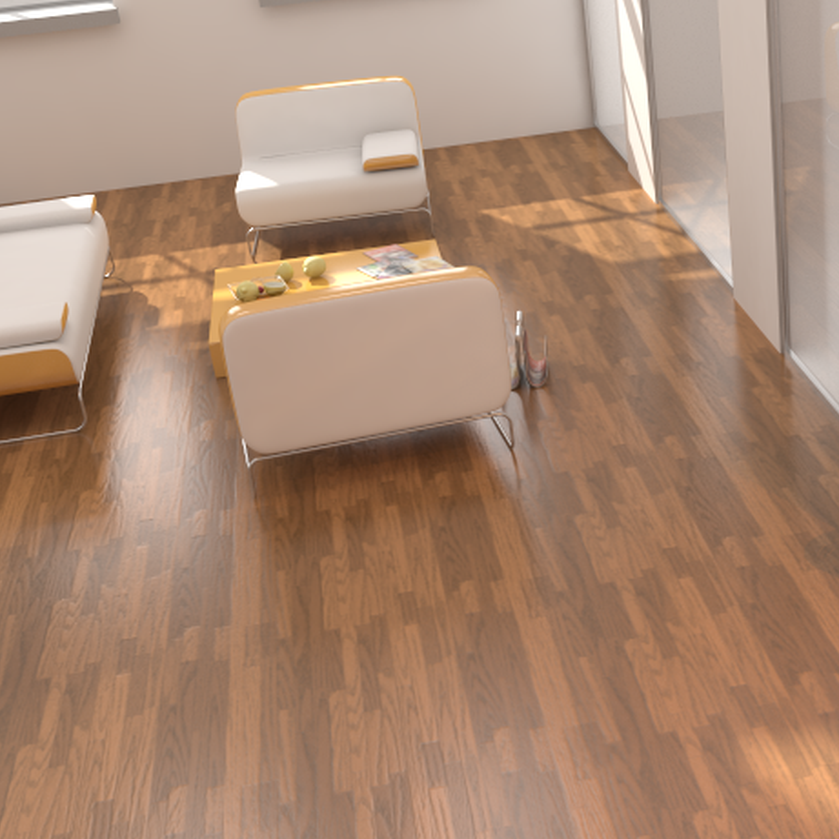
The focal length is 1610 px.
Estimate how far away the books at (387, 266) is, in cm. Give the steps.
Edges: (359, 270), (413, 262)
Actual size ≈ 24.2 cm
Apparent size = √((413 − 359)² + (270 − 262)²) = 55 px
Distance = focal length × actual size / apparent size = 1610 × 24.2 / 55 = 708.4 cm
